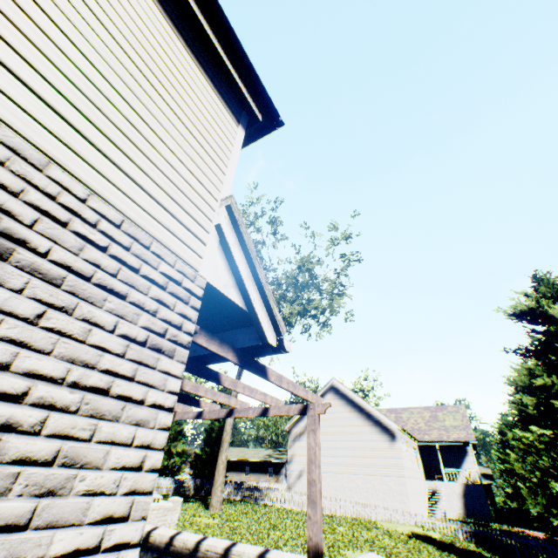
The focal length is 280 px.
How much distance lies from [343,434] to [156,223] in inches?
1087

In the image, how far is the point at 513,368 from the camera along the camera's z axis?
68.2 ft

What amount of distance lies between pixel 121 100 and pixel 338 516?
25.4 m

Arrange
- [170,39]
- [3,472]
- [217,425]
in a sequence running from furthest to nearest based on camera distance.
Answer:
[217,425] → [170,39] → [3,472]

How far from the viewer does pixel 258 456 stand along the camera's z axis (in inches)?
2020

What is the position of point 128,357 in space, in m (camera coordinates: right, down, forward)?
(-0.98, 0.51, 1.82)

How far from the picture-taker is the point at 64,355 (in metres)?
1.52

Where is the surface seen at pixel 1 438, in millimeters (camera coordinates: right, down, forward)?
(-1227, 703, 1232)

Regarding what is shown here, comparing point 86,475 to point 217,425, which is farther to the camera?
point 217,425

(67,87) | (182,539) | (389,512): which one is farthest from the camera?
(389,512)

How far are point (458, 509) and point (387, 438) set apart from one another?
37.8 ft

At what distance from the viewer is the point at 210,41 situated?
12.4 feet

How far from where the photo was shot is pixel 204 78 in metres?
3.64

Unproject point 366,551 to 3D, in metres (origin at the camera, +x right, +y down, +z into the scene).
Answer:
(3.60, 11.18, 11.45)

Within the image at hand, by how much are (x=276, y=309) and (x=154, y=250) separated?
1.60 m

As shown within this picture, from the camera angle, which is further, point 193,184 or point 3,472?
point 193,184

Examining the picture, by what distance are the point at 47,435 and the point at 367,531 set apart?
1988cm

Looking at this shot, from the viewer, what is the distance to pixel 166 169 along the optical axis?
2.58 metres

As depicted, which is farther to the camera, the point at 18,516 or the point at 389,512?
the point at 389,512

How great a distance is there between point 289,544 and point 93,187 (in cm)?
1476

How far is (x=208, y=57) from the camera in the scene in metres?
3.90

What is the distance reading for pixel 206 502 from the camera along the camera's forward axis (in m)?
22.4

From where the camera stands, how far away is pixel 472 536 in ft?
53.5
